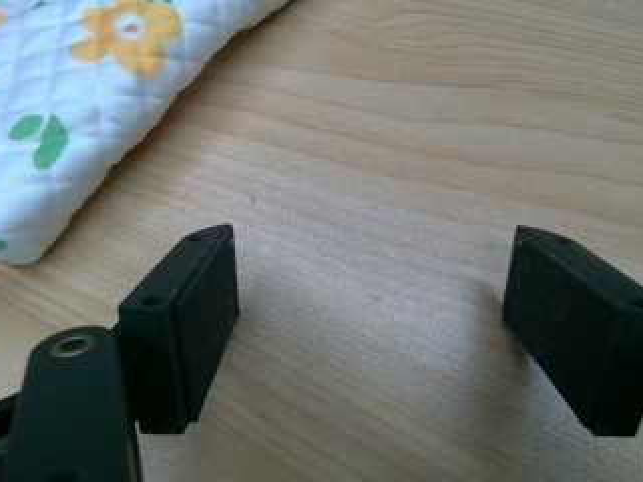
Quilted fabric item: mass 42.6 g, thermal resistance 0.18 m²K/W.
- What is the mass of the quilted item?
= The quilted item's mass is 42.6 g.
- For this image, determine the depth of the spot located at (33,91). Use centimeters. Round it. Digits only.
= 12
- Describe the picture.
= A gripper's two open black fingers are over a light wooden surface, with a white quilted floral cloth item at the upper left.
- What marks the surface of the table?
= Wood grain lines
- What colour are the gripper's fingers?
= Black
